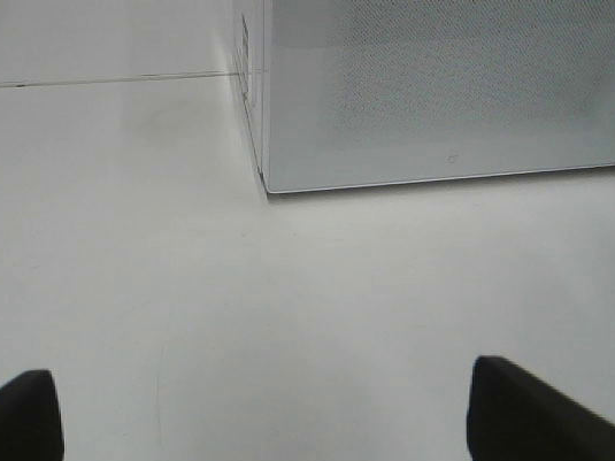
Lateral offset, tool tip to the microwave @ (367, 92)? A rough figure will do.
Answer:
right by 9 centimeters
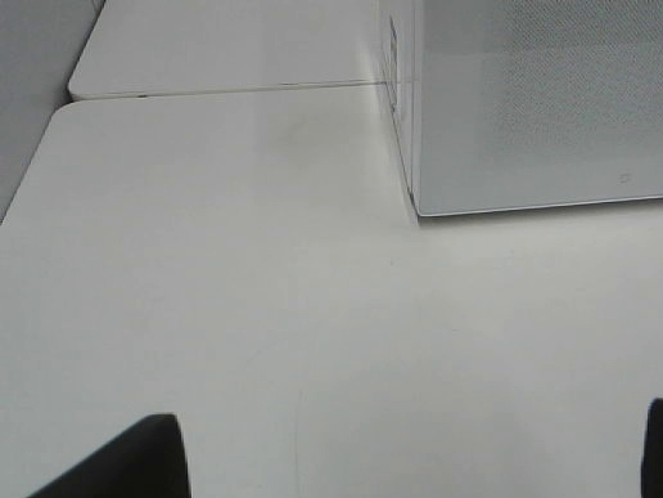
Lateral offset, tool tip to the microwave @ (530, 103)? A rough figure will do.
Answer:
right by 9 centimeters
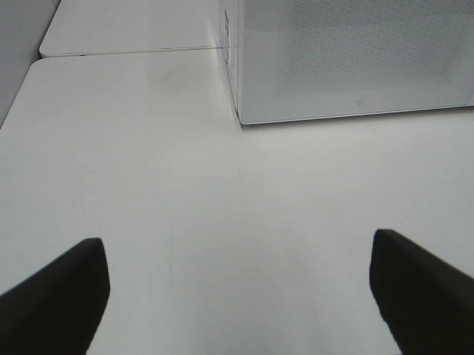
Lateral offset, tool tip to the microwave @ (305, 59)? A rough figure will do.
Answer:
right by 9 centimeters
